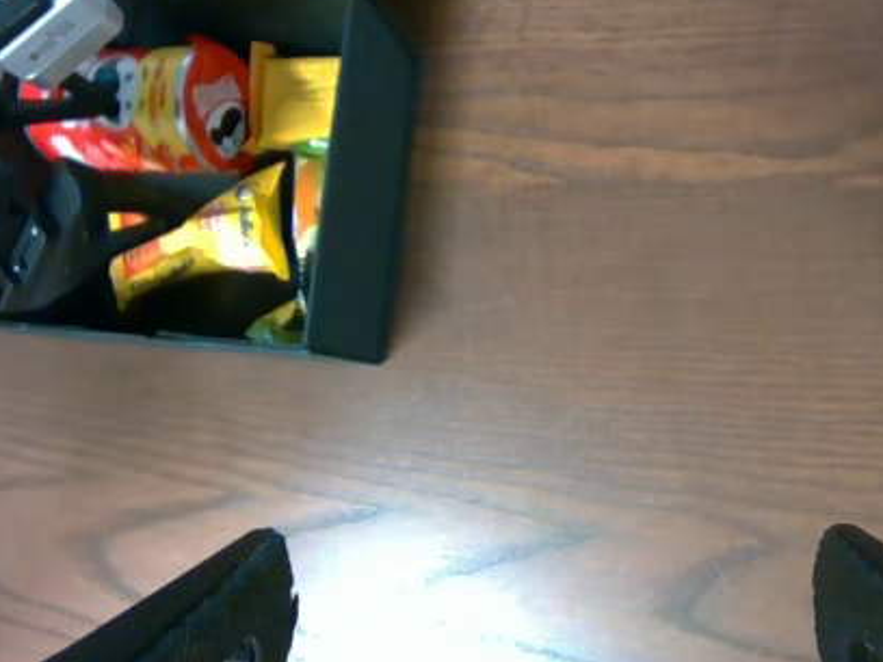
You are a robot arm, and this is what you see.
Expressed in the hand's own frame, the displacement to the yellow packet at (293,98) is 13.9 cm to the left, 2.5 cm up and 32.5 cm forward.
